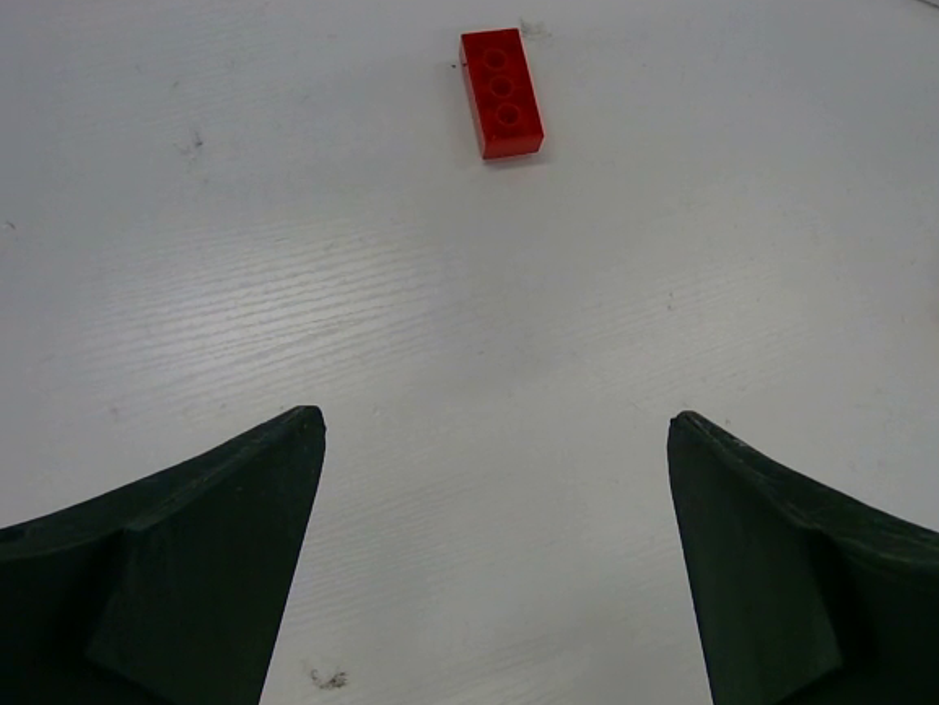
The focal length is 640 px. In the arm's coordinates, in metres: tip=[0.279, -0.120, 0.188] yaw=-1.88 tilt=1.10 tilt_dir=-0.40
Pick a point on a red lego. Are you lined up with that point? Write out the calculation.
Red lego: pixel (500, 91)
Where the gripper would land if it went straight down: (446, 457)
Gap right in the picture ≈ 0.022 m
Gap up in the picture ≈ 0.190 m
Picture right, in the arm's axes = (cos(yaw), sin(yaw)) = (cos(-1.88), sin(-1.88)) = (-0.304, -0.953)
Picture up, in the arm's axes = (-sin(yaw), cos(yaw)) = (0.953, -0.304)
Move = gap right · picture right + gap up · picture up = 0.022 · (-0.304, -0.953) + 0.190 · (0.953, -0.304) = (0.174, -0.079) m
Goal = tip + move = (0.279, -0.120) + (0.174, -0.079) = (0.453, -0.199) m
Distance to move = √(0.174² + (-0.079)²) = 0.191 m
Lined up (within 0.02 m)? 0.191 ≥ 0.02, so no
